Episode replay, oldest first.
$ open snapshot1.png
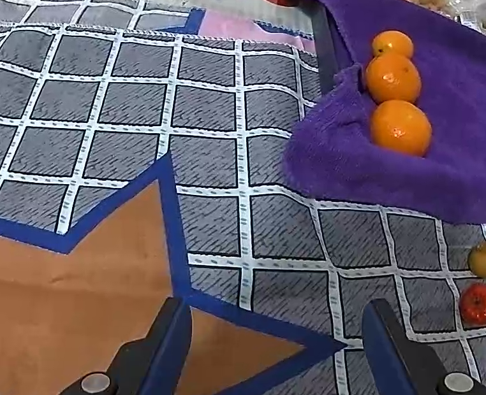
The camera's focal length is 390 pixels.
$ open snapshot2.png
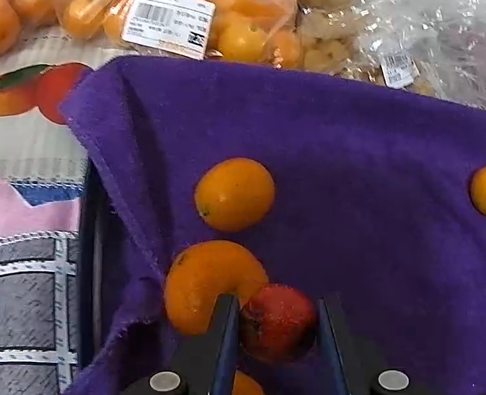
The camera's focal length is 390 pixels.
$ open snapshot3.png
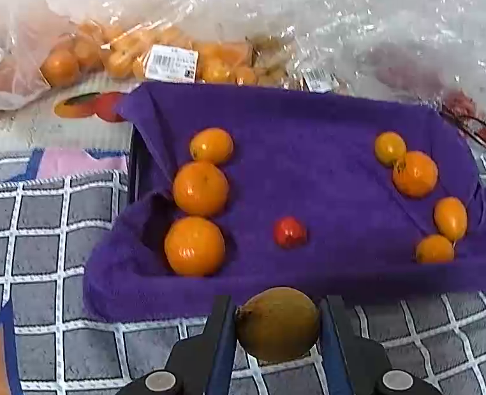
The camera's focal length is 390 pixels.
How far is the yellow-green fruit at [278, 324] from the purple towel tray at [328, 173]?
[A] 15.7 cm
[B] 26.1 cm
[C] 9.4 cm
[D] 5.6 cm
B
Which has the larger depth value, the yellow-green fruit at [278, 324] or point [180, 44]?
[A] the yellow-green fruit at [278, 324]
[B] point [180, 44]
B
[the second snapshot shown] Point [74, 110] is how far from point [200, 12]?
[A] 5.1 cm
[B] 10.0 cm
B
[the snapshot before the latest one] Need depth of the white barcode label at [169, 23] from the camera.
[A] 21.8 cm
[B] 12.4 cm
A
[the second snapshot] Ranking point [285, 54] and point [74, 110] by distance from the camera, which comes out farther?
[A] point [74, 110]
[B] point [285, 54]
B
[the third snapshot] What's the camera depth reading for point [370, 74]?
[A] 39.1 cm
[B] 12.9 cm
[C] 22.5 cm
A
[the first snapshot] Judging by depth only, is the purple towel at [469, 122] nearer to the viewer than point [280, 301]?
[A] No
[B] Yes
A
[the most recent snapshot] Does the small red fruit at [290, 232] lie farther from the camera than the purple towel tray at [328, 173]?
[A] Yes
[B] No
B
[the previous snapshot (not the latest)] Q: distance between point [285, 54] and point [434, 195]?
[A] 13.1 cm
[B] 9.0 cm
A
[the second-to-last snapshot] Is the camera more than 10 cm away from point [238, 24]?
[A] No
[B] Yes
B
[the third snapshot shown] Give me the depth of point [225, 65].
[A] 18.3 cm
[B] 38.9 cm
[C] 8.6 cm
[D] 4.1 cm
B
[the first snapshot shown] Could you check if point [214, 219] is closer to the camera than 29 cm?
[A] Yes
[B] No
A
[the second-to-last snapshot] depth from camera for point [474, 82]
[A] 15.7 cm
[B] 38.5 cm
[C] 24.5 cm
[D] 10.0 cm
C
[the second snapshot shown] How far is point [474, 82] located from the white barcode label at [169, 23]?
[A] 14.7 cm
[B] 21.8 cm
B
